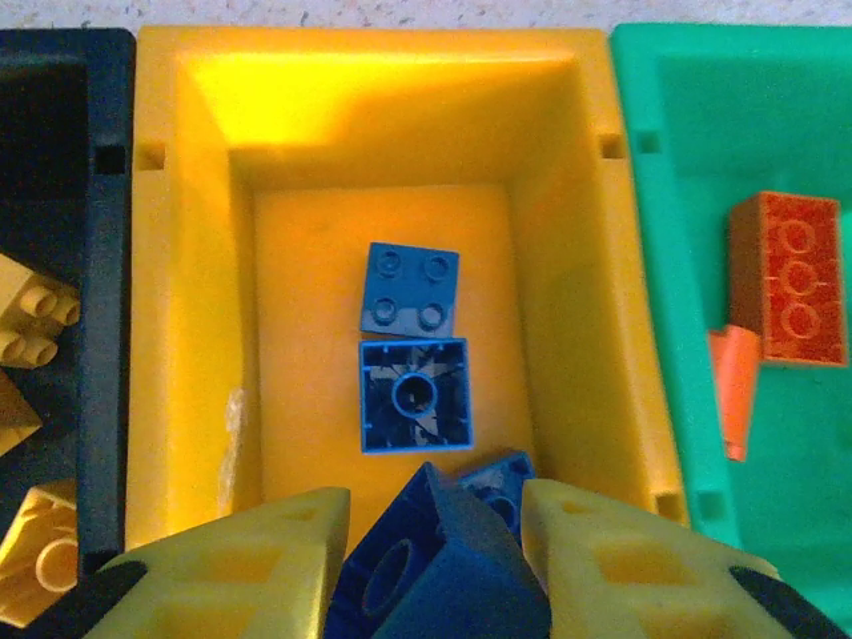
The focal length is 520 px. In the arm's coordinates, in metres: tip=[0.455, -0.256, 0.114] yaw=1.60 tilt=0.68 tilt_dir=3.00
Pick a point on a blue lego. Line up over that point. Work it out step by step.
Blue lego: pixel (441, 574)
Going straight down, the gripper lands at: (432, 509)
Offset right in the image ≈ -0.001 m
Offset up in the image ≈ -0.005 m
Image right, in the arm's axes = (cos(yaw), sin(yaw)) = (cos(1.60), sin(1.60)) = (-0.029, 1.000)
Image up, in the arm's axes = (-sin(yaw), cos(yaw)) = (-1.000, -0.029)
Move = offset right × image right + offset up × image up = -0.001 × (-0.029, 1.000) + (-0.005) × (-1.000, -0.029) = (0.005, -0.001) m
New position = tip + move = (0.455, -0.256) + (0.005, -0.001) = (0.460, -0.257) m
Length of the move = √(0.005² + (-0.001)²) = 0.005 m
Lined up to begin with (within 0.02 m)? 0.005 < 0.02, so yes
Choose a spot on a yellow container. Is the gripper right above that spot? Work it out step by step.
Yellow container: pixel (200, 266)
Going straight down, the gripper lands at: (432, 509)
Offset right in the image ≈ -0.054 m
Offset up in the image ≈ 0.054 m
Image right, in the arm's axes = (cos(yaw), sin(yaw)) = (cos(1.60), sin(1.60)) = (-0.029, 1.000)
Image up, in the arm's axes = (-sin(yaw), cos(yaw)) = (-1.000, -0.029)
Move = offset right × image right + offset up × image up = -0.054 × (-0.029, 1.000) + 0.054 × (-1.000, -0.029) = (-0.052, -0.056) m
New position = tip + move = (0.455, -0.256) + (-0.052, -0.056) = (0.403, -0.312) m
Length of the move = √((-0.052)² + (-0.056)²) = 0.076 m
Lined up (within 0.02 m)? 0.076 ≥ 0.02, so no
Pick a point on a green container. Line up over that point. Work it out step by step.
Green container: pixel (666, 200)
Going straight down, the gripper lands at: (432, 509)
Offset right in the image ≈ 0.061 m
Offset up in the image ≈ 0.070 m
Image right, in the arm's axes = (cos(yaw), sin(yaw)) = (cos(1.60), sin(1.60)) = (-0.029, 1.000)
Image up, in the arm's axes = (-sin(yaw), cos(yaw)) = (-1.000, -0.029)
Move = offset right × image right + offset up × image up = 0.061 × (-0.029, 1.000) + 0.070 × (-1.000, -0.029) = (-0.072, 0.059) m
New position = tip + move = (0.455, -0.256) + (-0.072, 0.059) = (0.383, -0.197) m
Length of the move = √((-0.072)² + 0.059²) = 0.093 m
Lined up to begin with (within 0.02 m)? 0.093 ≥ 0.02, so no
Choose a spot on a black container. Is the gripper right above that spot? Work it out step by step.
Black container: pixel (107, 160)
Going straight down, the gripper lands at: (432, 509)
Offset right in the image ≈ -0.074 m
Offset up in the image ≈ 0.075 m
Image right, in the arm's axes = (cos(yaw), sin(yaw)) = (cos(1.60), sin(1.60)) = (-0.029, 1.000)
Image up, in the arm's axes = (-sin(yaw), cos(yaw)) = (-1.000, -0.029)
Move = offset right × image right + offset up × image up = -0.074 × (-0.029, 1.000) + 0.075 × (-1.000, -0.029) = (-0.073, -0.076) m
New position = tip + move = (0.455, -0.256) + (-0.073, -0.076) = (0.382, -0.332) m
Length of the move = √((-0.073)² + (-0.076)²) = 0.105 m
Lined up (within 0.02 m)? 0.105 ≥ 0.02, so no
